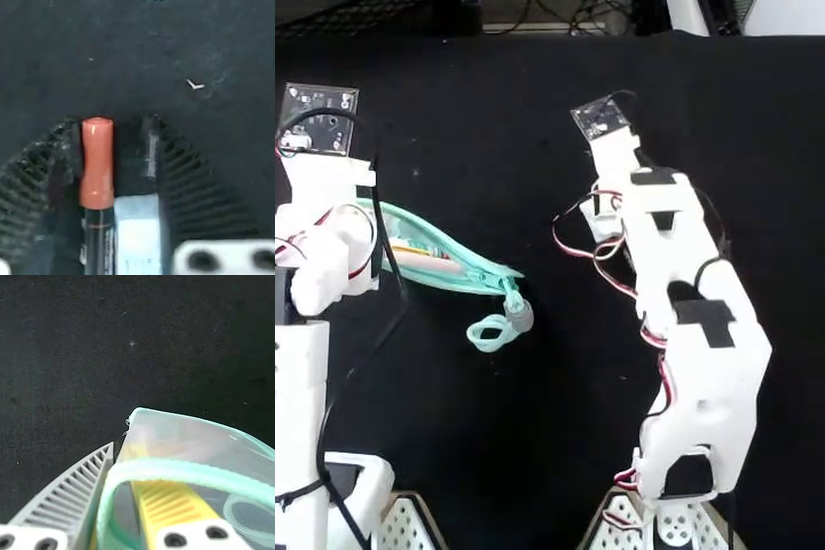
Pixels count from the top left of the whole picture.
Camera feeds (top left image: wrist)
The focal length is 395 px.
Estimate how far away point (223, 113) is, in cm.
13.0
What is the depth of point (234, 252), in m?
0.078
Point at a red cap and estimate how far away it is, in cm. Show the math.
Position in the image: (97, 169)
Edges: (96, 117), (96, 210)
Span in pixels = 210 - 117 = 93 px
Actual span ~ 2.7 cm
Distance from the camera = focal length * actual span / span in pixels = 395 * 2.7 / 93 = 11.5 cm
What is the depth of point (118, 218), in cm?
11.7
